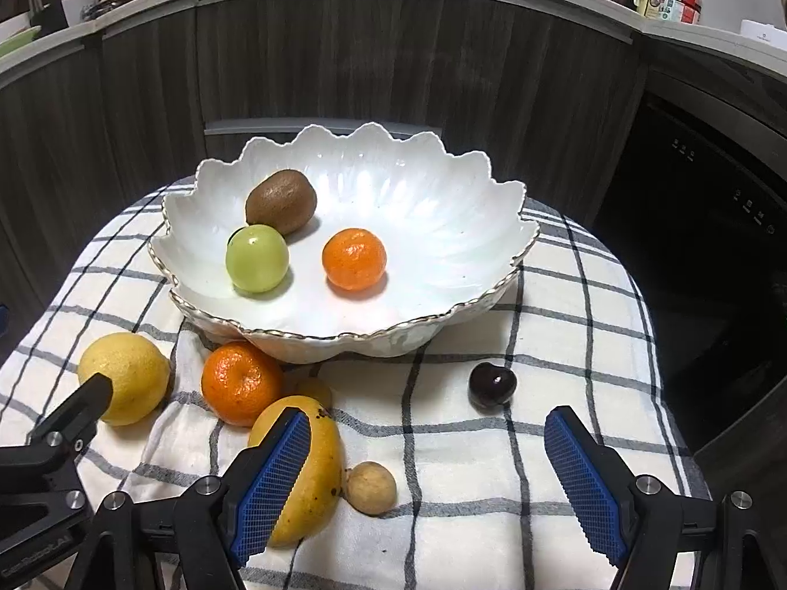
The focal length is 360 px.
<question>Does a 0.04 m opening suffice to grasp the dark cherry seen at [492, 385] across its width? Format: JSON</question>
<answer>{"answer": true}</answer>
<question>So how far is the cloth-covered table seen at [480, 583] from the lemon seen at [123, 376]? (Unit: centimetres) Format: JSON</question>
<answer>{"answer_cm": 21.5}</answer>
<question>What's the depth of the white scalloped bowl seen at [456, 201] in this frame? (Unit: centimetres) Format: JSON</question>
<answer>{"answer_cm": 32.4}</answer>
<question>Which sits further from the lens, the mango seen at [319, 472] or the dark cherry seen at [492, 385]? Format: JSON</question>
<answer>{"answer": "dark cherry"}</answer>
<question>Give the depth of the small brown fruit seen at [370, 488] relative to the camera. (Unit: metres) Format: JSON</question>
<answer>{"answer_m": 0.154}</answer>
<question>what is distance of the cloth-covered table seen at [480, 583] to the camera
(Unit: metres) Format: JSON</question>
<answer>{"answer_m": 0.141}</answer>
